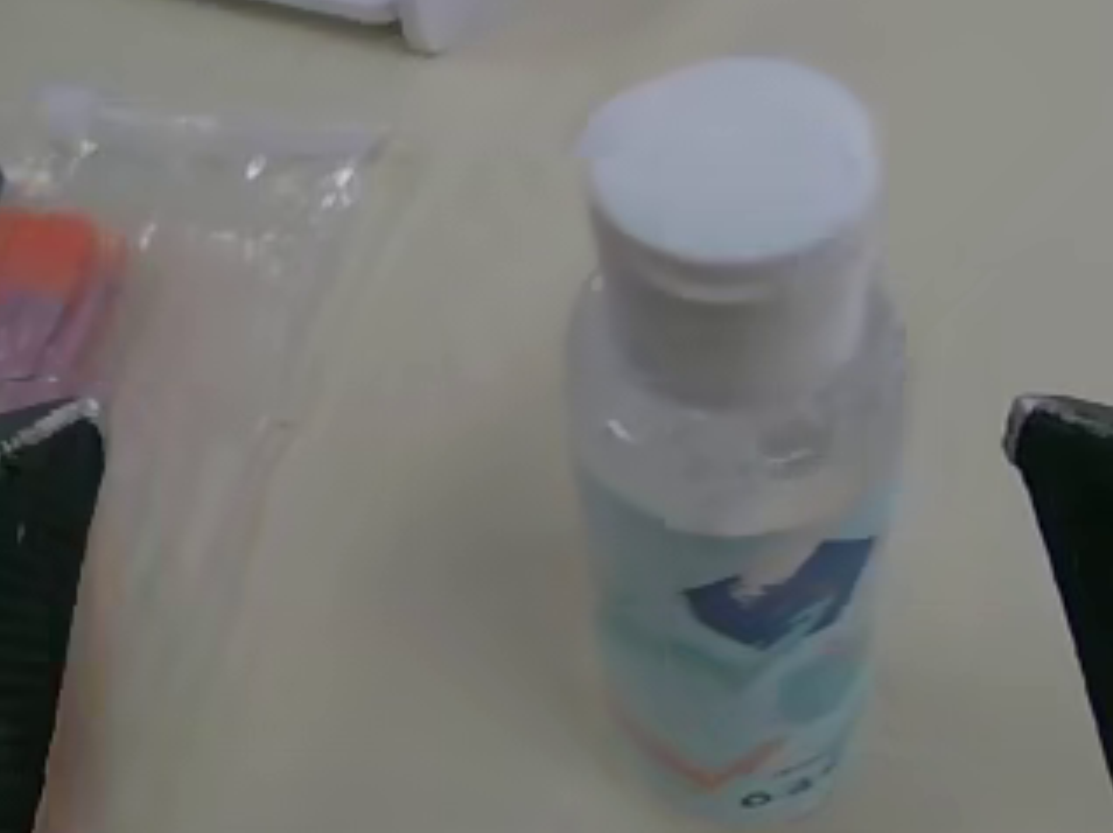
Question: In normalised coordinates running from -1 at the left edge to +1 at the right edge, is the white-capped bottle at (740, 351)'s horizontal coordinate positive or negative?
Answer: Positive.

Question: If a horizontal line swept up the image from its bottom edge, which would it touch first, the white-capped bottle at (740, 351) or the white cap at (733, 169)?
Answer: The white-capped bottle.

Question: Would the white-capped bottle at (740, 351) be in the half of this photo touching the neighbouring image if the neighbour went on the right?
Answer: Yes.

